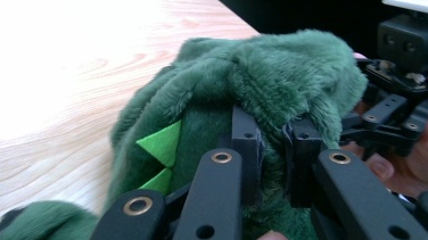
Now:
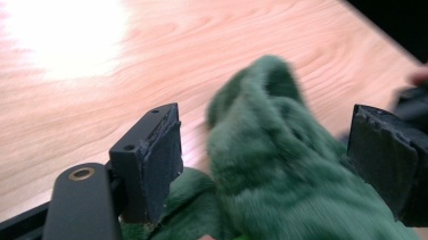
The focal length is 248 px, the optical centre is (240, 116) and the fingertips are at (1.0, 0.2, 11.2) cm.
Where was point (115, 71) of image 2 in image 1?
[40, 105]
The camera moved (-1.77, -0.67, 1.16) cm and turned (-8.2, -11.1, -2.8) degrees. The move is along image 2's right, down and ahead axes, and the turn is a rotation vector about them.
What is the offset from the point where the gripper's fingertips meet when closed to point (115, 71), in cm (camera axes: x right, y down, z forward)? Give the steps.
Match in image 1: (40, 105)
Lens distortion: small, but the shift is too small to rely on once the turn is undone
Depth by eye ≈ 20.7 cm
Right of the camera = (x - centre x) * depth / focal length = (115 - 240) * 20.7 / 248 = -10.4 cm
Down from the camera = (y - centre y) * depth / focal length = (71 - 116) * 20.7 / 248 = -3.8 cm
From the fingertips = (right, down, depth) - fingertips = (-10.4, -3.8, 20.7) - (1.0, 0.2, 11.2) = (-11.4, -4.0, 9.5) cm
Between the fingers? no
